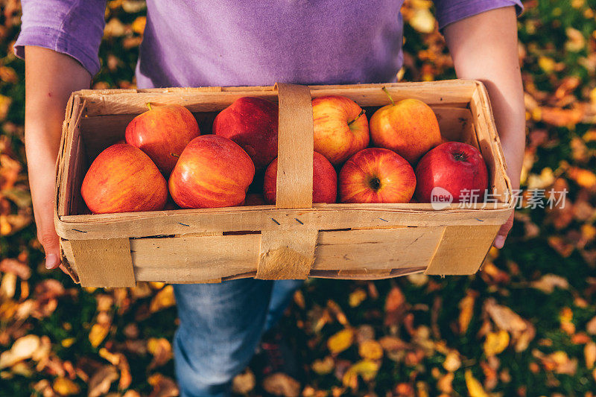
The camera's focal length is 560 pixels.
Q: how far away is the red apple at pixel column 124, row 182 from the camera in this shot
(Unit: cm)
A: 47.7 centimeters
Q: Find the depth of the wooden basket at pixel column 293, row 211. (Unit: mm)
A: 470 millimeters
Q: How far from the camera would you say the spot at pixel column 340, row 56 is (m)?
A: 0.547 meters
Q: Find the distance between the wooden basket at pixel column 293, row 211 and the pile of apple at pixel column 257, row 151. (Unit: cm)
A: 9.7 centimeters
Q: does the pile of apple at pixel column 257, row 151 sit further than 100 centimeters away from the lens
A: no
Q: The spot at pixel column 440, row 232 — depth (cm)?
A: 50.9 centimeters
